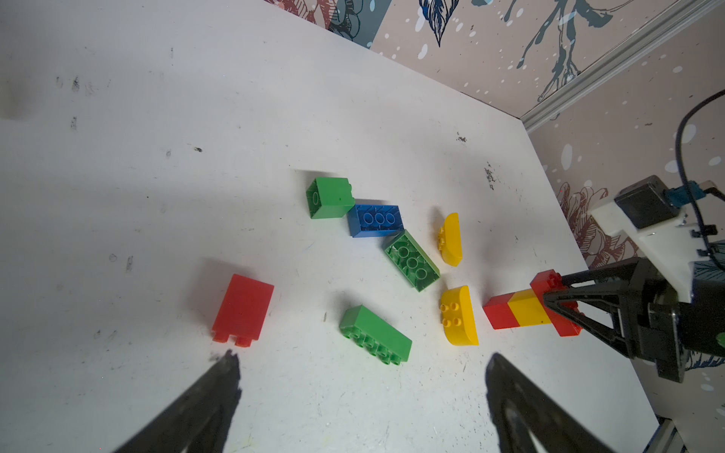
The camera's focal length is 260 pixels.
Taken left-right from the claw, the loose red brick is located 8.5 cm left.
The forward offset of the loose red brick from the gripper's fingertips along the tool axis is 7.6 cm.
